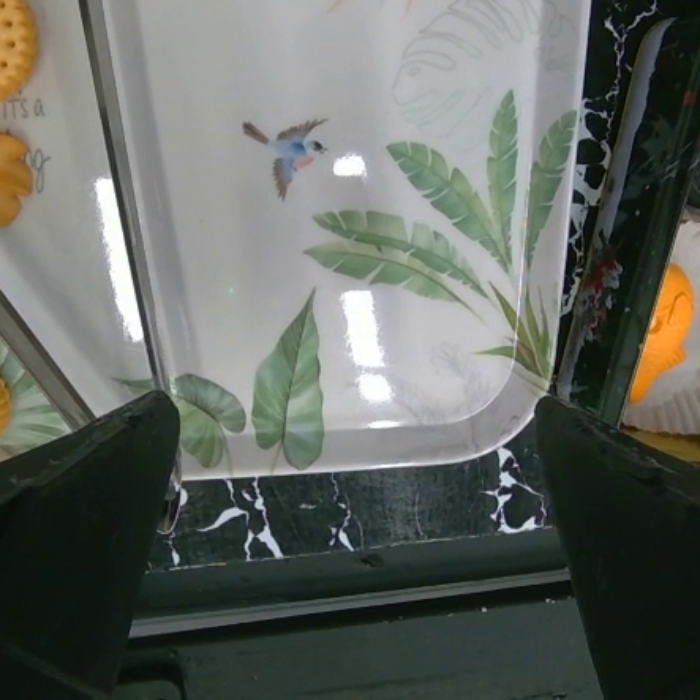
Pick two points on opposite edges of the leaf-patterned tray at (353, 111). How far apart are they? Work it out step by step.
Actual size ~ 16.6 cm
Edge pixels: (139, 209), (568, 209)
Size in pixels = 568 - 139 = 429 px
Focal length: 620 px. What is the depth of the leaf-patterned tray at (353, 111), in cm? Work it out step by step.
Depth = focal length * actual size / size in pixels = 620 * 16.6 / 429 = 24.0 cm
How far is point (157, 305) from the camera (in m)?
0.244
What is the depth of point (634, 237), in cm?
23.0
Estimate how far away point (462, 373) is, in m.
0.273
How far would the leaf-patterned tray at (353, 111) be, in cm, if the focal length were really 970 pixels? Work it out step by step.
Depth = focal length * actual size / size in pixels = 970 * 16.6 / 429 = 37.5 cm
